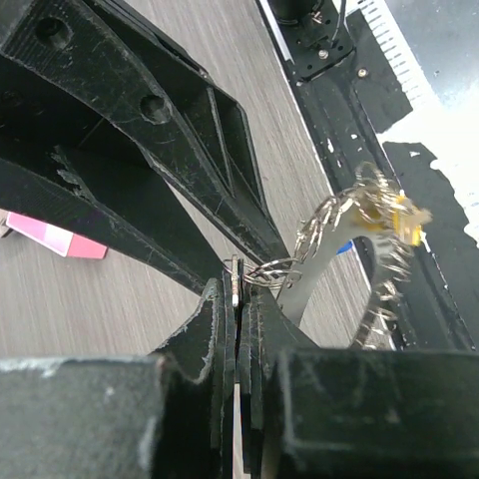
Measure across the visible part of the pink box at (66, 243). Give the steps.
Physical size: about 16.2 cm
Edges: (6, 221), (103, 257)
Size in the image = sqrt((103 - 6)^2 + (257 - 221)^2) = 103 px
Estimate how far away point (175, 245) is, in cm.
15.6
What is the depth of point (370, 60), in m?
0.44
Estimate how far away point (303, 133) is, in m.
0.47
